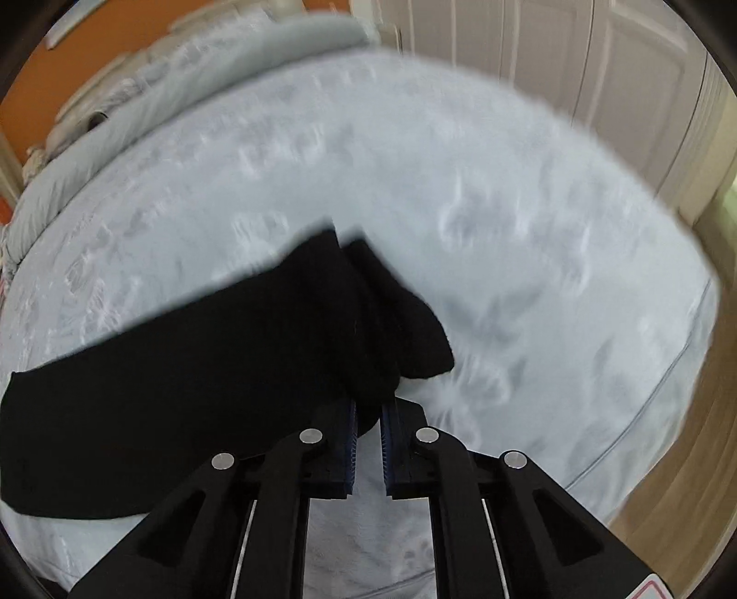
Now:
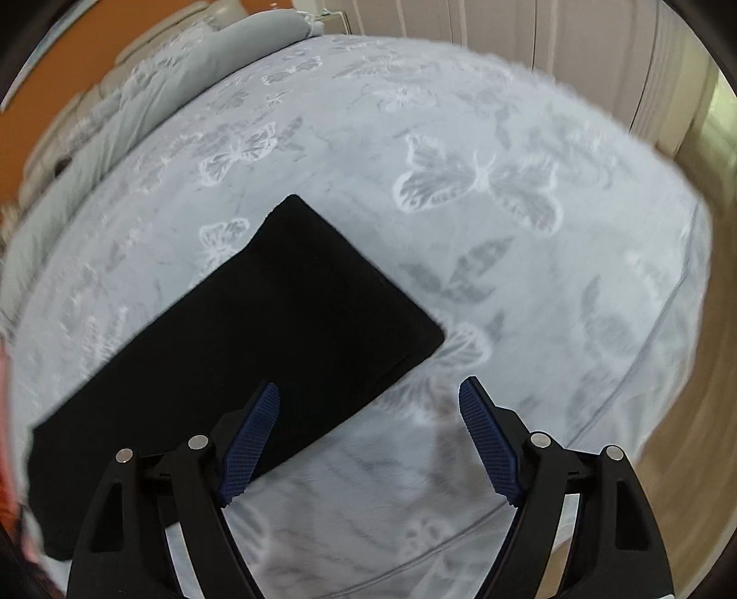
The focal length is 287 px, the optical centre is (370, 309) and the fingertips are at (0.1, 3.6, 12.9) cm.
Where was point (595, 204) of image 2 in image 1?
[620, 267]
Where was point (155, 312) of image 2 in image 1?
[172, 293]
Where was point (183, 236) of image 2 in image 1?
[213, 219]
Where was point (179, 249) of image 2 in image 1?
[207, 231]
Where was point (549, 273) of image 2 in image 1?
[570, 327]
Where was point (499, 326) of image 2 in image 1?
[521, 371]
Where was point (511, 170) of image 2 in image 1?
[549, 221]
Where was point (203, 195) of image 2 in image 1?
[240, 181]
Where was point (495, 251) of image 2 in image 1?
[527, 298]
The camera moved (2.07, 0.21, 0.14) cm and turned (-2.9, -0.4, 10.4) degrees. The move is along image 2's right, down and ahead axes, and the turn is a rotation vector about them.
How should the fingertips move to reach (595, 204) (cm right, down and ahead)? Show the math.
Match in image 1: (620, 267)
Lens distortion: too large to triangulate
Depth ≈ 15.6 cm
Right of the camera ≈ 17.2 cm
Down from the camera ≈ -8.0 cm
From the fingertips = (right, down, depth) - fingertips = (17.2, -8.0, 15.6) - (0.1, 3.6, 12.9) = (17.1, -11.6, 2.7) cm
Between the fingers? no
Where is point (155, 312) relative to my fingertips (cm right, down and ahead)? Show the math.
Match in image 1: (172, 293)
Lens distortion: too large to triangulate
Depth ≈ 19.5 cm
Right of the camera ≈ -18.6 cm
Down from the camera ≈ 0.2 cm
From the fingertips = (right, down, depth) - fingertips = (-18.6, 0.2, 19.5) - (0.1, 3.6, 12.9) = (-18.7, -3.4, 6.6) cm
Between the fingers? no
